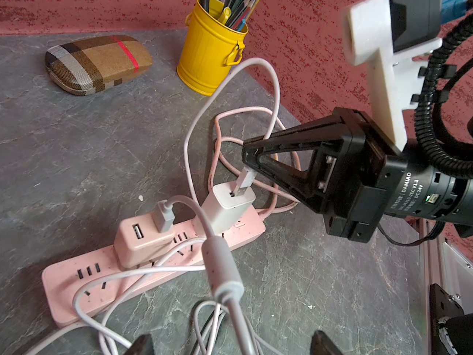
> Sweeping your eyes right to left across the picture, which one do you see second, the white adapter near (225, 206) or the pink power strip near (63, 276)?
the pink power strip
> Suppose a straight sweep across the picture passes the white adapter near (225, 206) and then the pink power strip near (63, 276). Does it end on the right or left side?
left
